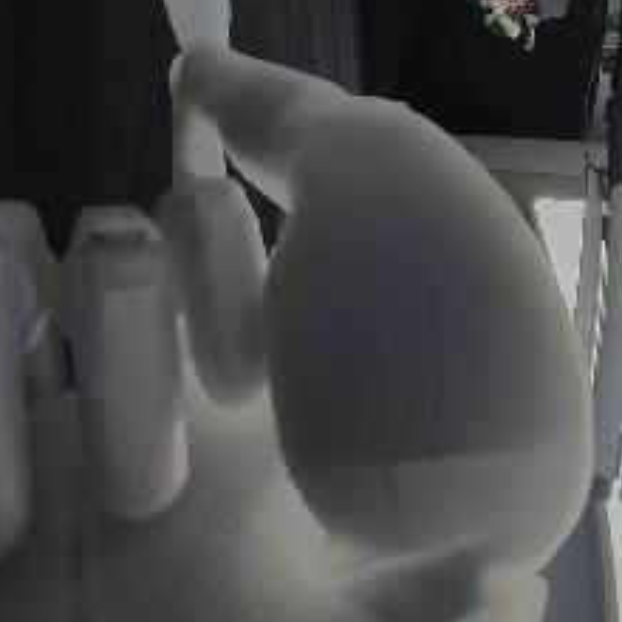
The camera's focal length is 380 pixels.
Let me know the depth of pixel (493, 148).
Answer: 2.532 m
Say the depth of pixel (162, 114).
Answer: 0.632 m
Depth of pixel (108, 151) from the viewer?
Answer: 0.526 m
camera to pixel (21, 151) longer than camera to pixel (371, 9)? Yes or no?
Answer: no
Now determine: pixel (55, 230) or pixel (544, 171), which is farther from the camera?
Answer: pixel (544, 171)
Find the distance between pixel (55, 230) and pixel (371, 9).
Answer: 2.659 m
